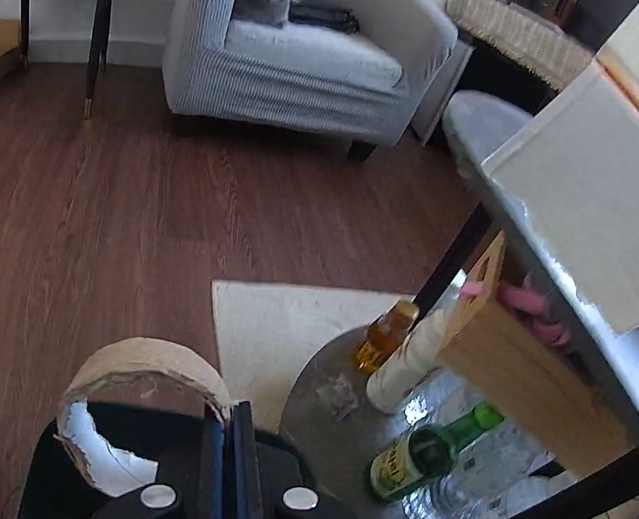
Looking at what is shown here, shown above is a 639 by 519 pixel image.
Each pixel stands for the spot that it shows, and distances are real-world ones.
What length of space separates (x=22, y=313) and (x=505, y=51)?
1.629 metres

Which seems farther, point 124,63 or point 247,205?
point 124,63

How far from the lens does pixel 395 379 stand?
514mm

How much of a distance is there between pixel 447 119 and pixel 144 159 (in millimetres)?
887

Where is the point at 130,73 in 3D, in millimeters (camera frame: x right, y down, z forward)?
(-635, -688, 1321)

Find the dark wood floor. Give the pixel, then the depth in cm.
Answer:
(64, 234), 72.6 cm

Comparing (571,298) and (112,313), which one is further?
(112,313)

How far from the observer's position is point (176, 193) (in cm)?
92.6

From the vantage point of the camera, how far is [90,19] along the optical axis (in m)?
1.208

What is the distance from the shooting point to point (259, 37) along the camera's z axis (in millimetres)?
895

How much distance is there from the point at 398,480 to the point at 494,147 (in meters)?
0.342

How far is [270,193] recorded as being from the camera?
105.1cm

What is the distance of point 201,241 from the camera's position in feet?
2.772

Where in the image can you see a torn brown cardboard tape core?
(142,375)

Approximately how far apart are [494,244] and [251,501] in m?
0.397

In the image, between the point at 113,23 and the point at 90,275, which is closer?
the point at 90,275

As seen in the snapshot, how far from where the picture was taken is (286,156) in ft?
3.978

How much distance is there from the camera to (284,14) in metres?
0.906

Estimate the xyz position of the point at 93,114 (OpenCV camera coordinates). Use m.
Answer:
(-0.629, -0.440, 1.062)
